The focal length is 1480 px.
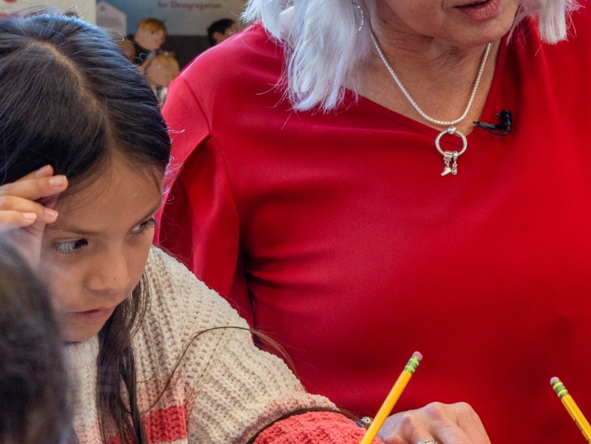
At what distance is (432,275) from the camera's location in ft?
5.33

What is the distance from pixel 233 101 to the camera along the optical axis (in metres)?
1.75

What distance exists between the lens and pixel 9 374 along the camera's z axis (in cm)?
85

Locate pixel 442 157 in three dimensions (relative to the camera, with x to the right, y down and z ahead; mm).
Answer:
(168, -74, 1681)

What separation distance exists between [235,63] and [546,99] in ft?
1.22

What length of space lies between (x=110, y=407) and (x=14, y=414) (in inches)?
25.7

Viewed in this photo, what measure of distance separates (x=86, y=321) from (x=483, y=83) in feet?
1.87

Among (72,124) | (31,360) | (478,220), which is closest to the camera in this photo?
(31,360)

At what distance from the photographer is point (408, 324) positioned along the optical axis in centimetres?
163

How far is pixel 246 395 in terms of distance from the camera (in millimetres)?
1525

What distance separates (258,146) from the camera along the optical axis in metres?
1.73

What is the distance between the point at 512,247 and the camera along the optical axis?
5.34ft

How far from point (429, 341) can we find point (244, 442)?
257 millimetres

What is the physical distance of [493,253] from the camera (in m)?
1.62

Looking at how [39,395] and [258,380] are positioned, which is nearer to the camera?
[39,395]

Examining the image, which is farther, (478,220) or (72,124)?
(478,220)

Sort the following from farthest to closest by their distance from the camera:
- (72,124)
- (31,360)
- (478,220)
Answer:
(478,220) > (72,124) > (31,360)

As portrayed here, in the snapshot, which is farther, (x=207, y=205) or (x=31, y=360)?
(x=207, y=205)

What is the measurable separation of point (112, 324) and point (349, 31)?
44 cm

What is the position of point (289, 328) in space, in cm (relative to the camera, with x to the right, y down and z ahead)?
(-1, 12, 169)

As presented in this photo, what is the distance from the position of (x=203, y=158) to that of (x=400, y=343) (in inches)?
12.7

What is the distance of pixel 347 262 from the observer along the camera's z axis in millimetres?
1653

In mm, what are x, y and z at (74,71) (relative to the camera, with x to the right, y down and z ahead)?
(-208, -143, 1419)
